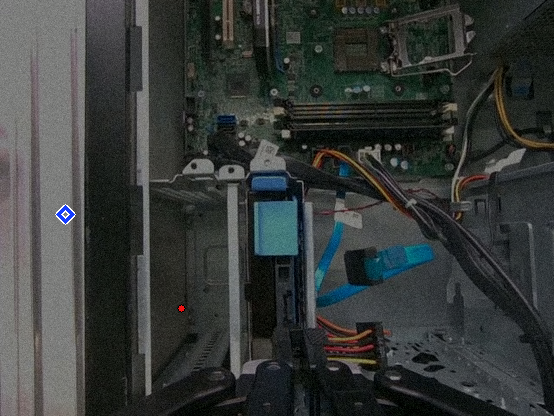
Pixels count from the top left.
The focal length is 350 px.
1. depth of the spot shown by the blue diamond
12.9 in
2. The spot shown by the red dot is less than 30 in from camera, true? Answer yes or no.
yes
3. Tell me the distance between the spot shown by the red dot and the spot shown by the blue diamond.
6.0 in
